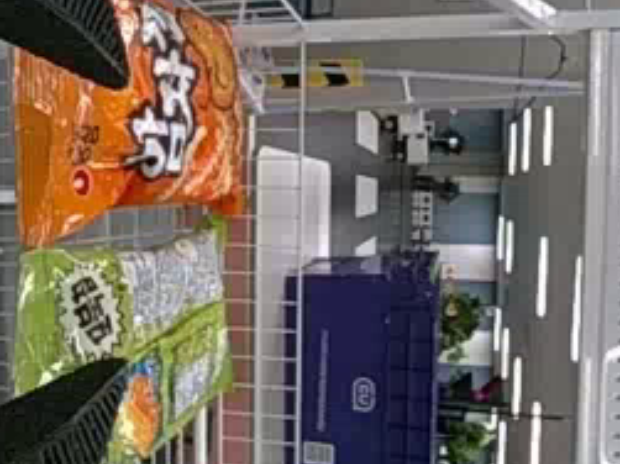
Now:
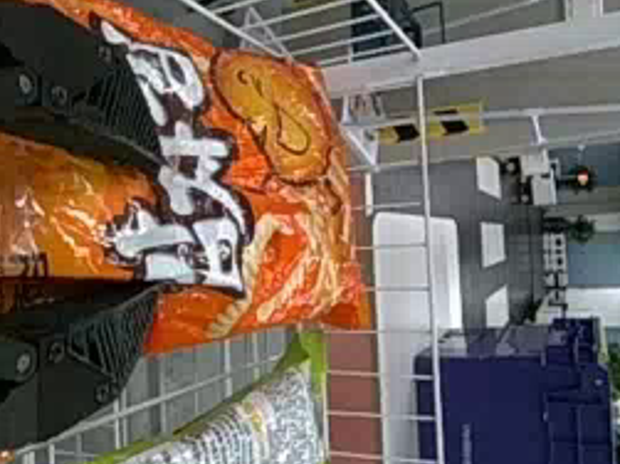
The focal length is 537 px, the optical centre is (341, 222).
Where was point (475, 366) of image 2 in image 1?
[337, 282]
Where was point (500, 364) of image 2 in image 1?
[356, 280]
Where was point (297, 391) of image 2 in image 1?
[209, 245]
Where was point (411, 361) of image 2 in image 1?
[282, 279]
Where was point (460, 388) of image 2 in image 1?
[322, 301]
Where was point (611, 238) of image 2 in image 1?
[473, 199]
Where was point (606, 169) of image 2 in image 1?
[475, 134]
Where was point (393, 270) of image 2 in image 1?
[272, 202]
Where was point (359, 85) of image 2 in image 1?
[254, 40]
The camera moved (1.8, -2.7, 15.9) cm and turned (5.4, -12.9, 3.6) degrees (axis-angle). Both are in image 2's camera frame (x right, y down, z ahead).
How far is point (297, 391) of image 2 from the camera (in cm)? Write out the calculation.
In image 1: (209, 245)
Lens distortion: small
Corrected for the turn = (209, 245) rotated by (-5.4, 12.9, -3.6) degrees = (335, 299)
Disparity in y = 299 − 391 = -92 px
Pixels from centre = 299 − 222 = 77 px
Depth = (focal length × move down − pixels from centre × move ahead) / disparity = (537 × (-2.7) − 77 × 15.9) / (-92) = (-1449.9 − 1224.3) / (-92) = -2674.2 / (-92) = 29.1 cm
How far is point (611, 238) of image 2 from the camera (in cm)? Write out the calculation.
In image 1: (473, 199)
Lens distortion: small
Corrected for the turn = (473, 199) rotated by (-5.4, 12.9, -3.6) degrees = (611, 237)
Disparity in y = 237 − 238 = -1 px, too small to triangulate
Depth ≈ 884.5 cm
